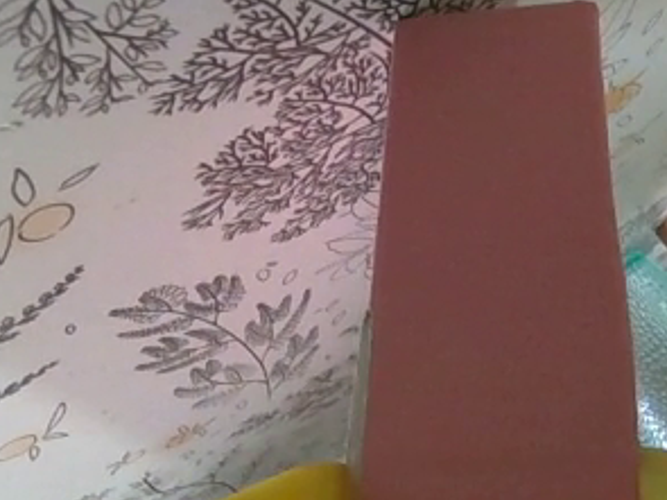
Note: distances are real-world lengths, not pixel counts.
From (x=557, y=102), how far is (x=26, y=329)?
0.083m

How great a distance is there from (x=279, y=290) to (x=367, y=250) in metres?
0.023

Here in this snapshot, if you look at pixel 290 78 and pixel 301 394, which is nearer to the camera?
pixel 290 78

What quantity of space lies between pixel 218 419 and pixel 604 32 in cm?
14.0

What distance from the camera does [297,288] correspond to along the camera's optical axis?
0.192 metres

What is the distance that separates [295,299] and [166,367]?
0.099ft

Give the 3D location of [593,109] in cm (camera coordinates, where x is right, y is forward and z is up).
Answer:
(3.2, 10.5, 1.7)

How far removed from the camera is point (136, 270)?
141 millimetres

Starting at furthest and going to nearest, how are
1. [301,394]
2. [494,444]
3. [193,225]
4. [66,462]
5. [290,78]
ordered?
[301,394]
[66,462]
[193,225]
[290,78]
[494,444]

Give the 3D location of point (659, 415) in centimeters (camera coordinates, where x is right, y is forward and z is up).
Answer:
(16.0, 42.3, -8.2)

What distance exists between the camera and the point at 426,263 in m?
0.099

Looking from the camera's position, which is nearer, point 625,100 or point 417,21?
point 417,21

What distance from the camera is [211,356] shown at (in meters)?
0.195

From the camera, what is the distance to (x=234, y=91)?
0.375 ft

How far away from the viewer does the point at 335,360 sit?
263 millimetres

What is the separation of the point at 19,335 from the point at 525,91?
82 millimetres

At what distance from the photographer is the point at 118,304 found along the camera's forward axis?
0.485 ft

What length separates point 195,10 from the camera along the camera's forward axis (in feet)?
0.317

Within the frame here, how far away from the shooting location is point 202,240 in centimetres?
14.6

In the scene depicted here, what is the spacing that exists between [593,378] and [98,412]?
121 mm

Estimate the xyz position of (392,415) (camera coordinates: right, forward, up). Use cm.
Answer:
(0.6, 9.0, -1.6)

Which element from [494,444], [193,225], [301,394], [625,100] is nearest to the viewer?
[494,444]

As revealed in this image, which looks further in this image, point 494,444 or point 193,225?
point 193,225
